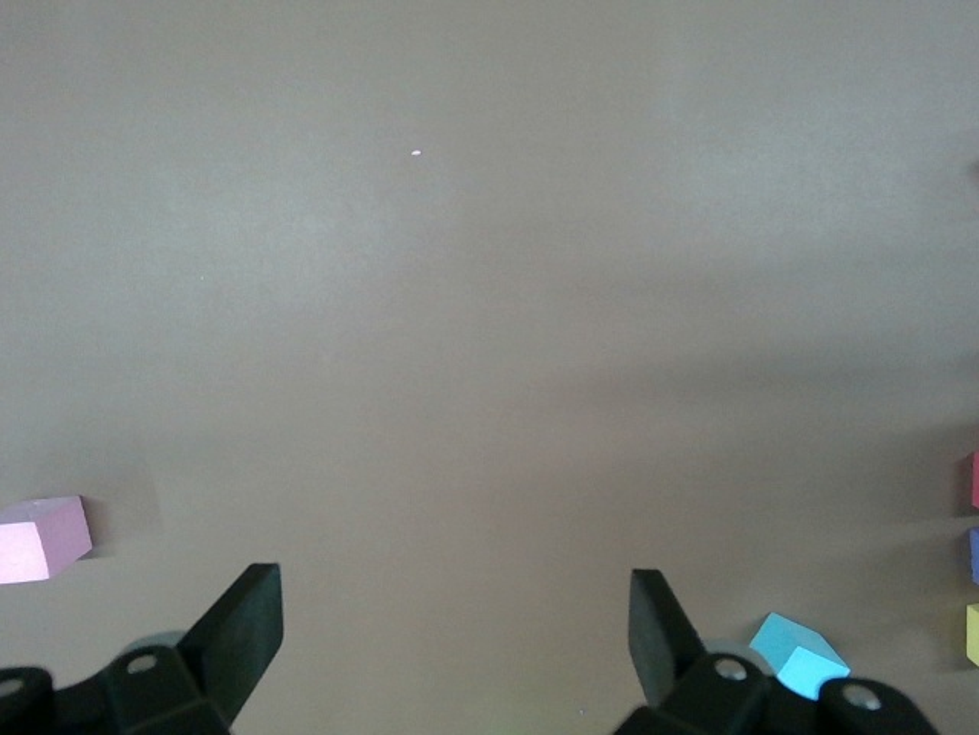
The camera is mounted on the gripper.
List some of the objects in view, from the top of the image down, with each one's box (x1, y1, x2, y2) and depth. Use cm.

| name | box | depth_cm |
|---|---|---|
| pink cube | [0, 496, 92, 583] | 55.0 |
| light blue cube | [750, 612, 851, 700] | 57.8 |

